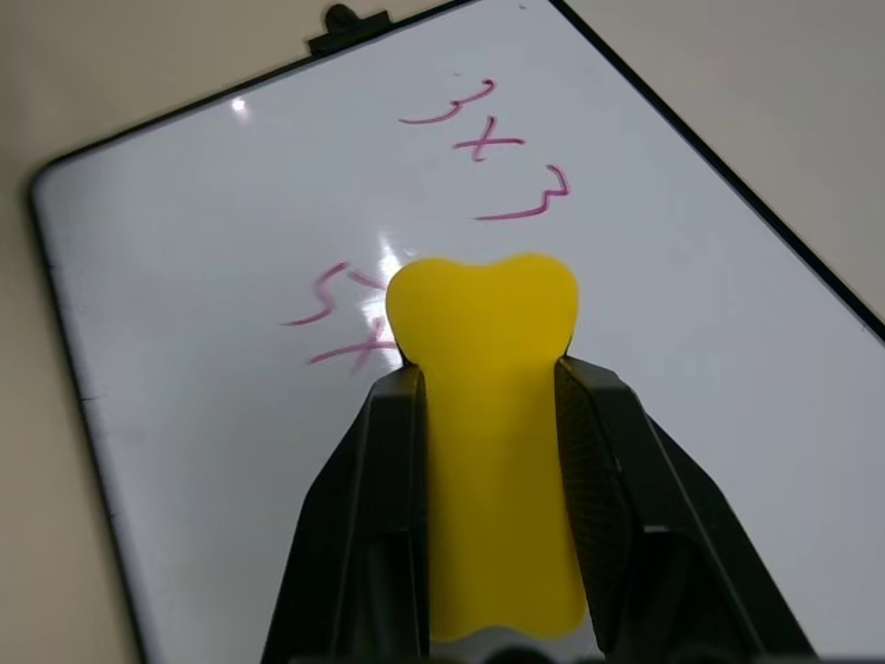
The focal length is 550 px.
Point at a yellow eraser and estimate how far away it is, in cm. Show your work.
Location: (484, 429)
Edges: (480, 265), (494, 626)
Apparent size = √((494 − 480)² + (626 − 265)²) = 361 px
Physical size ≈ 6.3 cm
Distance = focal length × physical size / apparent size = 550 × 6.3 / 361 = 9.6 cm
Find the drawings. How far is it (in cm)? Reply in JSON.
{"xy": [481, 144], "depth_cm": 19.6}
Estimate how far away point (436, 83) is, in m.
0.21
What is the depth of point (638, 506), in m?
0.06
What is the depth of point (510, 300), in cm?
10.5
